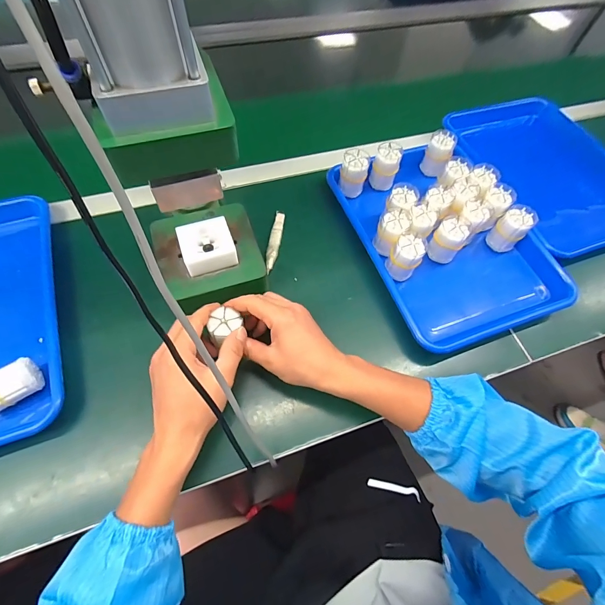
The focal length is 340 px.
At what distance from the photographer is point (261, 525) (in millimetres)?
512

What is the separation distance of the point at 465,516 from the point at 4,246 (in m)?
0.963

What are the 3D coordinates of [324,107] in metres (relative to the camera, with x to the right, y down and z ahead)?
(0.112, -0.975, 1.686)

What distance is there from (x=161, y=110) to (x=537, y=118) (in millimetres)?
748

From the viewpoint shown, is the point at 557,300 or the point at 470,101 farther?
the point at 470,101

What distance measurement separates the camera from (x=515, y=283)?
49.1cm

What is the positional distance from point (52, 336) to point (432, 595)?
528 mm

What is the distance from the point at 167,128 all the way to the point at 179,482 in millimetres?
298

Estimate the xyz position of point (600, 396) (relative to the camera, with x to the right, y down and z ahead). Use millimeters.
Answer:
(1052, 333, 1192)

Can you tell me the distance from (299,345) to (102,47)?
26.9cm

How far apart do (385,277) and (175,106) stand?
30.5 cm

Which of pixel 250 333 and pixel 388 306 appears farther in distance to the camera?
pixel 388 306

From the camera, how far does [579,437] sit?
29.9 cm

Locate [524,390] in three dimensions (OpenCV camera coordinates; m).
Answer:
(0.786, 0.313, 1.198)

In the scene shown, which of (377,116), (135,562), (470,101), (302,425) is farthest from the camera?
(377,116)

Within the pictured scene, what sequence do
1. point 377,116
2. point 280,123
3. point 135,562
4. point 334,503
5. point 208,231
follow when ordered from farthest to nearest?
point 280,123, point 377,116, point 334,503, point 208,231, point 135,562

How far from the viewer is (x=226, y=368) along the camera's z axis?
0.340 m

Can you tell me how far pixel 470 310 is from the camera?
46.1 cm

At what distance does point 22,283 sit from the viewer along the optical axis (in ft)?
1.457

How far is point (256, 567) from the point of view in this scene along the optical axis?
43.8 cm

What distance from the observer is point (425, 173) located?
57.4cm

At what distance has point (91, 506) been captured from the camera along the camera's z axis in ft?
1.084

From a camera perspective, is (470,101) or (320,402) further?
(470,101)
